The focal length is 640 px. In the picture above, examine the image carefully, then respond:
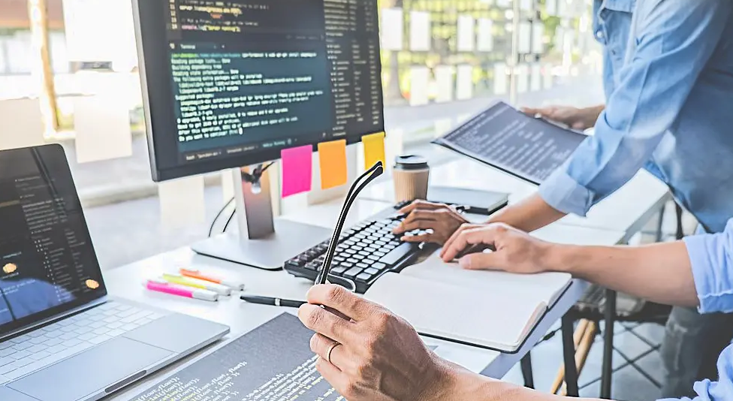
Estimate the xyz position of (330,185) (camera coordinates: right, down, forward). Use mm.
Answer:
(-68, -27, 1193)

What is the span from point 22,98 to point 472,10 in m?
1.62

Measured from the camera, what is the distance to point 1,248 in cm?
76

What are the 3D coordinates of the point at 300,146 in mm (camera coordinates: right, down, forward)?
(-116, -94, 1116)

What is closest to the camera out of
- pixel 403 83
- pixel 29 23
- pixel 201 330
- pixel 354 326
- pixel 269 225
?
pixel 354 326

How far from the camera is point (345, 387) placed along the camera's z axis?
60cm

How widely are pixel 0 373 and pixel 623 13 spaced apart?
1.20 metres

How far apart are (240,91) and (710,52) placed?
768mm

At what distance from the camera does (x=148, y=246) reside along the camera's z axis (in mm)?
1261

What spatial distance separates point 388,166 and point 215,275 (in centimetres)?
93

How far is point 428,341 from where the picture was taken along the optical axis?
29.8 inches

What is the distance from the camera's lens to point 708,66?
44.7 inches

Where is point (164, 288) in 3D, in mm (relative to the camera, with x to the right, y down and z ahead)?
(-287, 125, 907)

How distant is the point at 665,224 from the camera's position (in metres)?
2.76

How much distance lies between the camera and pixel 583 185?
1.14 meters

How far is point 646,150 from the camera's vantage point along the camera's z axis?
109 centimetres

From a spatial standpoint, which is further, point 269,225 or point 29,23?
point 269,225

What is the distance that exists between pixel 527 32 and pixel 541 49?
18cm

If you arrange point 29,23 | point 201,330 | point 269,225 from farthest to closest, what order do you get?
point 269,225 > point 29,23 > point 201,330

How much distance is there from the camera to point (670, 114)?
107cm

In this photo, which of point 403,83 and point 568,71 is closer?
point 403,83

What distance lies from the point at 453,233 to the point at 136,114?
1.89 ft

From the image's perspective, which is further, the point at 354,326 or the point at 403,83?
the point at 403,83
